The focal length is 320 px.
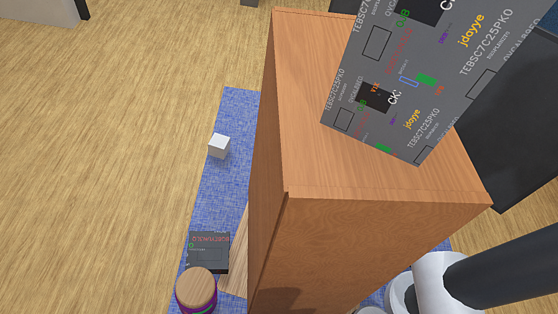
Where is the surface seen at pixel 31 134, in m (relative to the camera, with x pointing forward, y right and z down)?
(1.483, -1.133, -0.101)

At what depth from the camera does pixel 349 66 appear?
24.7cm

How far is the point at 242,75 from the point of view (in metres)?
1.95

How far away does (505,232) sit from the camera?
1.53 m

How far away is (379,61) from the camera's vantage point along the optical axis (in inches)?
9.17

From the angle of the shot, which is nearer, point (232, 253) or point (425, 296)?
point (425, 296)

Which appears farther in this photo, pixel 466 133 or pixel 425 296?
pixel 466 133

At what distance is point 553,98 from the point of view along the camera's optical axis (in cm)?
53.7

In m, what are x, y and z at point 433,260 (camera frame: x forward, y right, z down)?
(0.550, 0.262, 0.176)

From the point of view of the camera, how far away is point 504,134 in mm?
619

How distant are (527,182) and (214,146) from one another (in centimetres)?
65.9

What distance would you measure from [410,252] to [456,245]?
131.0 centimetres

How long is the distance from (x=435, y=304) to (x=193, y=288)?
0.39 m

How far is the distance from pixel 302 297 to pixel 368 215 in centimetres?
26.6

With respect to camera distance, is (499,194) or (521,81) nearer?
(521,81)

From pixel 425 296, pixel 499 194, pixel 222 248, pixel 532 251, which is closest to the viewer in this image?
pixel 532 251

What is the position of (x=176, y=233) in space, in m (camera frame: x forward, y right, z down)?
(1.300, -0.411, 0.306)

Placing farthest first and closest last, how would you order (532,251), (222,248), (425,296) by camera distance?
1. (222,248)
2. (425,296)
3. (532,251)

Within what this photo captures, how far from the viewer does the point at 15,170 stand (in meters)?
1.37

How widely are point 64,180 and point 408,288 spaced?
138.6cm

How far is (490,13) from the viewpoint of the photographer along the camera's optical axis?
18.3 cm

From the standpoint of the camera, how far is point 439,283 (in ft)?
1.72

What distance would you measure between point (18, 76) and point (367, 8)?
2.07 m
